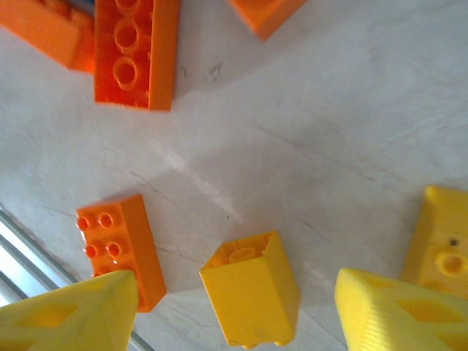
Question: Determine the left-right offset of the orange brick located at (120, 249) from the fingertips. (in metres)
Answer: For the orange brick located at (120, 249): 0.059 metres to the left.

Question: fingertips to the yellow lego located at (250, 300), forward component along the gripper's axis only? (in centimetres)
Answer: Roughly 1.9 centimetres.

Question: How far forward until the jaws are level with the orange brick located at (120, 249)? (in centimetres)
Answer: I'd say 4.9 centimetres.

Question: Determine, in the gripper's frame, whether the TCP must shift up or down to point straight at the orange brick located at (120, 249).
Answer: For pointing at the orange brick located at (120, 249), the required vertical shift in the end effector's frame is down.

